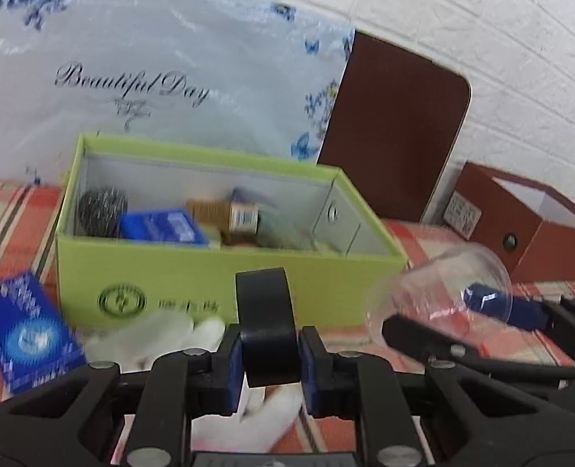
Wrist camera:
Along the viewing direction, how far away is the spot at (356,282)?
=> Roughly 13.6 in from the viewpoint.
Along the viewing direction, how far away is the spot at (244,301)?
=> Roughly 5.6 in from the viewpoint.
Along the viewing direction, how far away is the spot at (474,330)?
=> Roughly 8.8 in from the viewpoint.
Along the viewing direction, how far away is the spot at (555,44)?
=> Roughly 22.3 in from the viewpoint.
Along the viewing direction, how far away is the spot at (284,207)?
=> Roughly 18.5 in from the viewpoint.
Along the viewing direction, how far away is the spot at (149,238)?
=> Roughly 11.3 in from the viewpoint.
